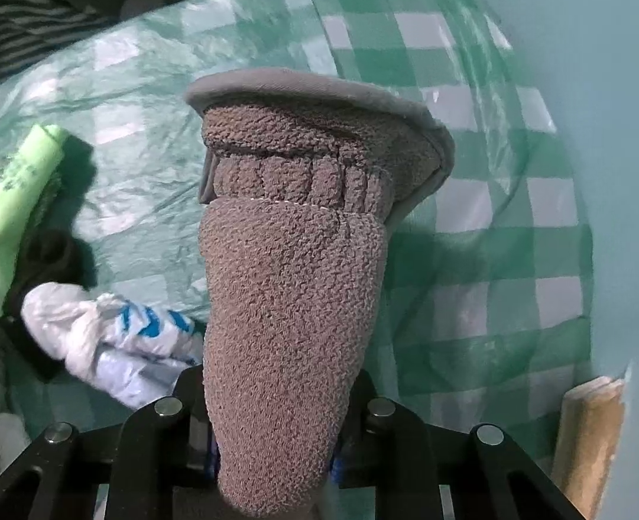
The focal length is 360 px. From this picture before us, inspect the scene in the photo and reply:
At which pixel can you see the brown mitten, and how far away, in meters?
(290, 314), 0.071 meters

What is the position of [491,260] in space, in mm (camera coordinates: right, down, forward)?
(95, 1, 186)

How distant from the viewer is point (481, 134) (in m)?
0.19

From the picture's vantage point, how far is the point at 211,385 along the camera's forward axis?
74 mm

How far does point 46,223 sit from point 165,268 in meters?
0.09

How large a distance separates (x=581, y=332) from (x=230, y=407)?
0.701 feet

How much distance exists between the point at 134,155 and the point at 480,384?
0.24 m

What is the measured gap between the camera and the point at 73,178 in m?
0.19

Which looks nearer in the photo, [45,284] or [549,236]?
[45,284]

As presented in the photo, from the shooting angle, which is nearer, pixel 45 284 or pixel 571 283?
pixel 45 284

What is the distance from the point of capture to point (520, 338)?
183 mm

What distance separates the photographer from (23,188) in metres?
0.15

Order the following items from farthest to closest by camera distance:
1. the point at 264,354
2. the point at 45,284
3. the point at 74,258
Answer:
1. the point at 74,258
2. the point at 45,284
3. the point at 264,354

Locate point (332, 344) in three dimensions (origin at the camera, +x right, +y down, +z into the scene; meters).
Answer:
(0.003, 0.017, 0.073)

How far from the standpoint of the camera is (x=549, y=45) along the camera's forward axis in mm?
176

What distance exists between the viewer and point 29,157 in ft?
0.51

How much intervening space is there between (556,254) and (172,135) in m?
0.24

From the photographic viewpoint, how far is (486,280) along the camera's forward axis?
18.5cm
